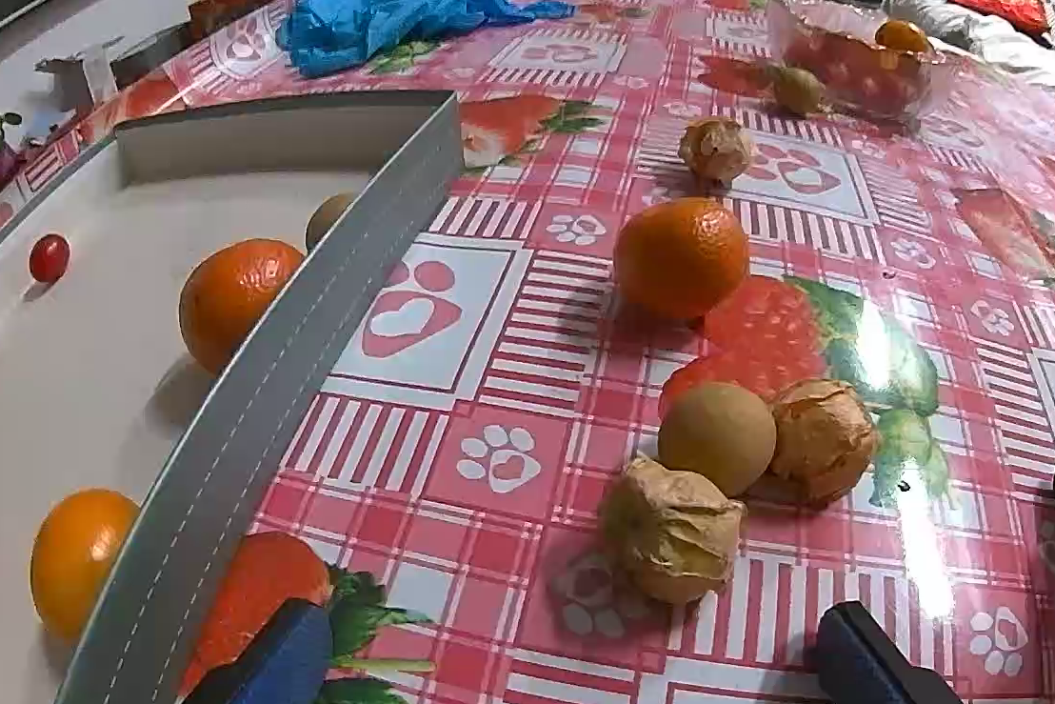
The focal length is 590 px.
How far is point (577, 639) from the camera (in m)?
0.113
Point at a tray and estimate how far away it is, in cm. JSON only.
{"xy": [183, 444], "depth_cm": 9.5}
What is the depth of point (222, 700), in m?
0.070
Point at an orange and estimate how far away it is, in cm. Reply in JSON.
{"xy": [680, 255], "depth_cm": 14.1}
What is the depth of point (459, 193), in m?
0.206
